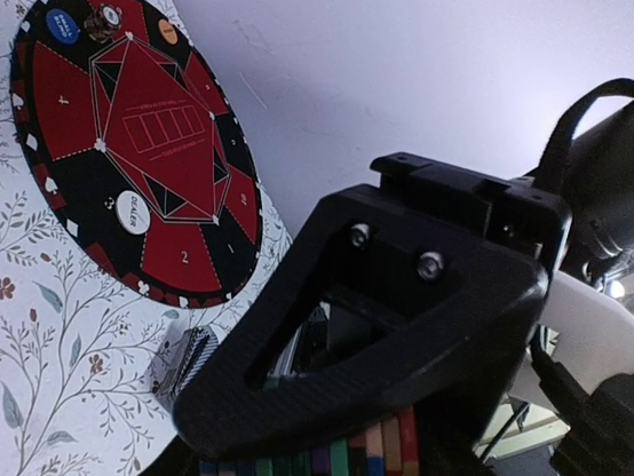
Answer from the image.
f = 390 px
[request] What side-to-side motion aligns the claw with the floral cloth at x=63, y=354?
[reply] 0.191 m to the left
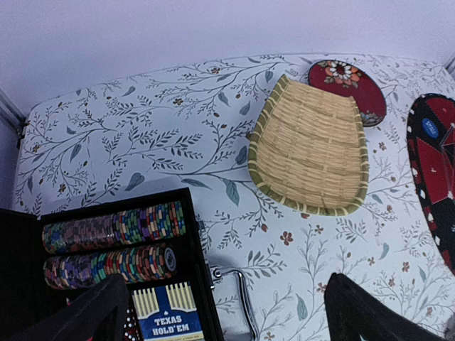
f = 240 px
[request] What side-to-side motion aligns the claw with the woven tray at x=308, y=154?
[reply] 0.116 m to the right
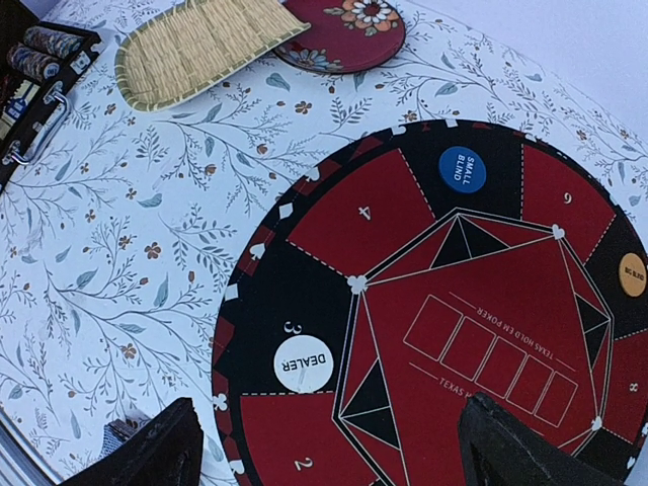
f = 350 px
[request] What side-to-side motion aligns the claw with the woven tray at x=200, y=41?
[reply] 0.147 m to the left
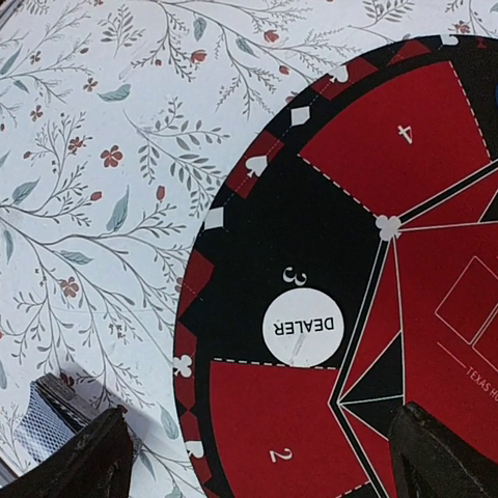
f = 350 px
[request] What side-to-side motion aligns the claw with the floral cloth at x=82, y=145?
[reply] 0.126 m to the left
